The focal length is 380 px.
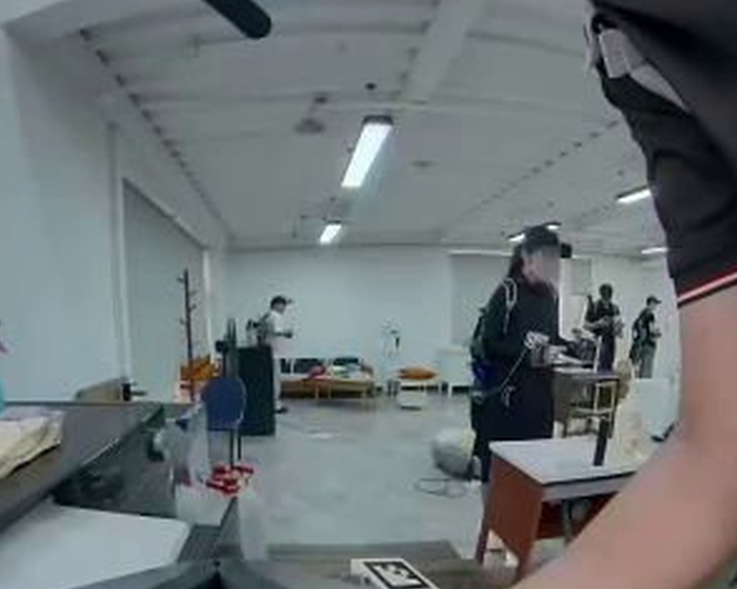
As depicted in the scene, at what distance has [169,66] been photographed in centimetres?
199.3

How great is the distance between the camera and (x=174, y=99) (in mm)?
2332

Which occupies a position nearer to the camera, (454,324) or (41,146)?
(41,146)

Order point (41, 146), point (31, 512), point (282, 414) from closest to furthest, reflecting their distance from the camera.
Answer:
point (31, 512) < point (41, 146) < point (282, 414)

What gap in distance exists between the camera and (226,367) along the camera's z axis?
13.223 feet

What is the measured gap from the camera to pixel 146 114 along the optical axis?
241.2cm

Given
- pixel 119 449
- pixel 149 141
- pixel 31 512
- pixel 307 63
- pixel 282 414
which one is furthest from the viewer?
pixel 282 414

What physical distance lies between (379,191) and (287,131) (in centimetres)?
184.4

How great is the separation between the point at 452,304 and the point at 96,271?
17.020ft

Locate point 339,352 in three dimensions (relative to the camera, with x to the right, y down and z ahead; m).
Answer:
(-0.396, 0.826, 5.527)

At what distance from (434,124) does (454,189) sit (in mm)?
1666

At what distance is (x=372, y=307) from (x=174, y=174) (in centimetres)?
336.4

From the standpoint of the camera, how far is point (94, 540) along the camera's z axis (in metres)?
0.233

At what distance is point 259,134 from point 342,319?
3.040 m

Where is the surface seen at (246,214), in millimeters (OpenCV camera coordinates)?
(-1544, -1111, 4898)

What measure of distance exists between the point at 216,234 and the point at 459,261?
3.651m

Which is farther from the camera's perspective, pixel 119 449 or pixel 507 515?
pixel 507 515

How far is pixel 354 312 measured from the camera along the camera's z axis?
5.607 metres

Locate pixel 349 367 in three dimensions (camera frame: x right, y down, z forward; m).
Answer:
(-0.250, 1.059, 5.608)

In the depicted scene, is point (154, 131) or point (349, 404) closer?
point (154, 131)

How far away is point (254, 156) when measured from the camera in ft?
11.373

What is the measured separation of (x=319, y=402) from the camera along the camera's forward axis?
5.841 meters

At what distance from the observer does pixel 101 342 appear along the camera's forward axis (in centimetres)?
174.6
